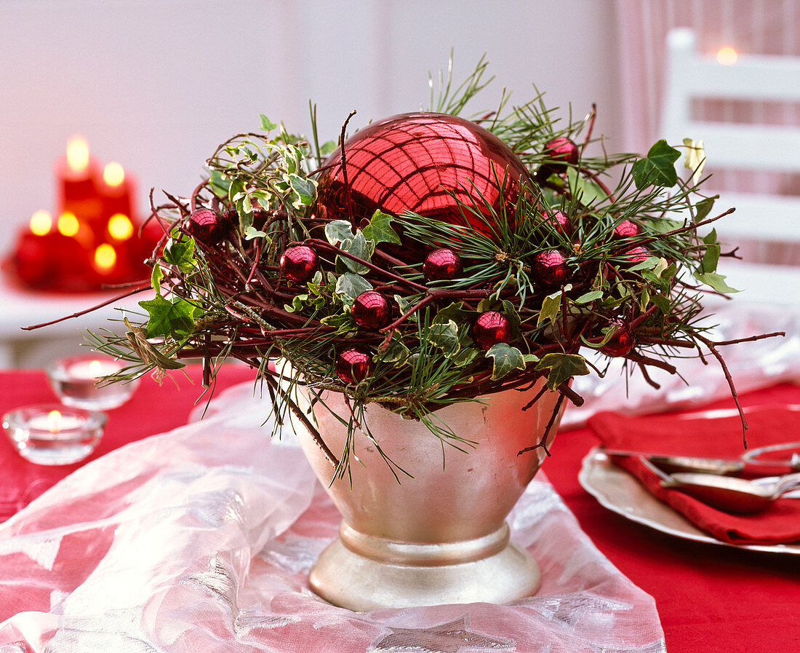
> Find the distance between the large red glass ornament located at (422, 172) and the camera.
67.8 centimeters.
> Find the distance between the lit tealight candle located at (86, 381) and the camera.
102.2 centimeters.
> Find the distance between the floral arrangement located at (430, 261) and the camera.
63.0 centimeters.
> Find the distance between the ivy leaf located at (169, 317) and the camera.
63.9 centimeters.
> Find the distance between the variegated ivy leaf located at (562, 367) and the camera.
61.3 centimeters.
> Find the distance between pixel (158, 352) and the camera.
63.7 centimeters.
